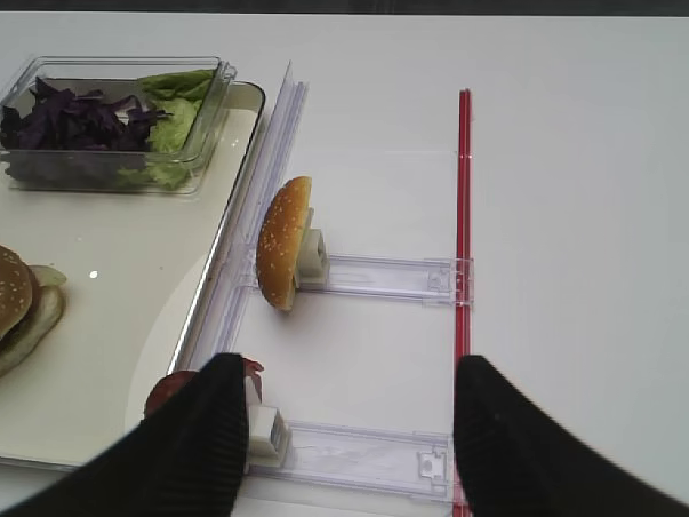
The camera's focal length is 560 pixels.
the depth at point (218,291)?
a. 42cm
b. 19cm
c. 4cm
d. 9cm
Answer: a. 42cm
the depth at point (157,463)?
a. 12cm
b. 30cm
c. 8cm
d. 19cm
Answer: c. 8cm
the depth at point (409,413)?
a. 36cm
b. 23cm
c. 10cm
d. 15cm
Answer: a. 36cm
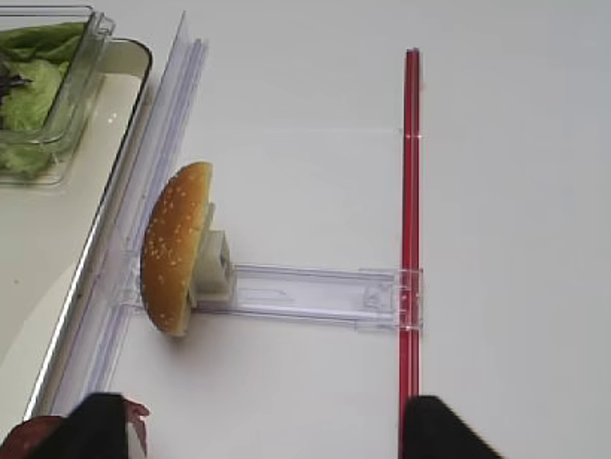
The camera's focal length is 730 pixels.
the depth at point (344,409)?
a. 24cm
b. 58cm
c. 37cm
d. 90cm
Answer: c. 37cm
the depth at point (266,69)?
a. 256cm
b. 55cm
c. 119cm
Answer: b. 55cm
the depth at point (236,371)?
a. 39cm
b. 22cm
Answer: a. 39cm
